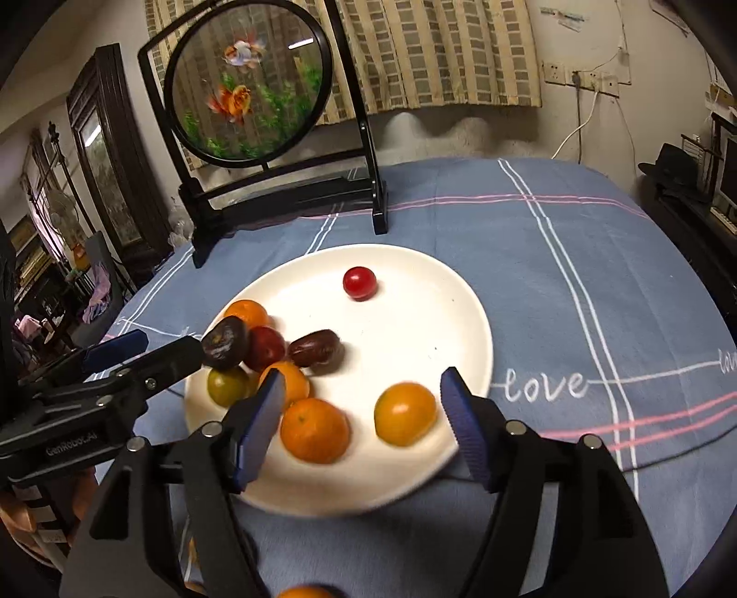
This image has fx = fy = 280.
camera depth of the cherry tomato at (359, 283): 10.3 in
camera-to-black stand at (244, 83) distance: 11.8 in
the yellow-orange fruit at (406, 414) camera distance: 5.9 in
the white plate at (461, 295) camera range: 8.5 in
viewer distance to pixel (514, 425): 2.9 in
